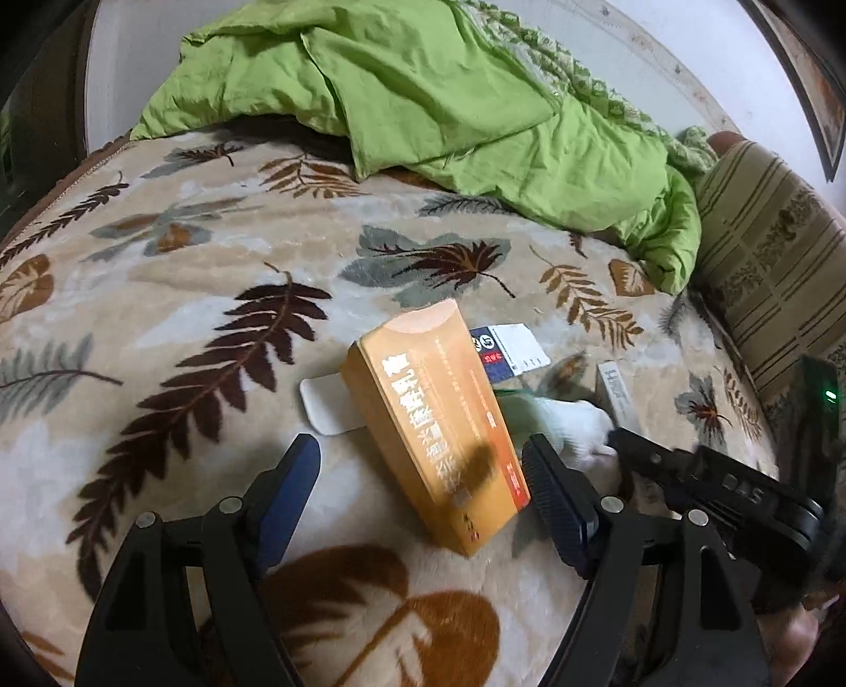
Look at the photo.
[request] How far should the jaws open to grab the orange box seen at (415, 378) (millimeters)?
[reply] About 53mm.
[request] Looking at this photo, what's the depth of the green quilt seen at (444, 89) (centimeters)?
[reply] About 31.0cm.
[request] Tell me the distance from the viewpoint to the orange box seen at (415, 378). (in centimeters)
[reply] About 12.4cm.
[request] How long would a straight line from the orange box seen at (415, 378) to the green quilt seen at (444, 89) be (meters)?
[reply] About 0.390m.
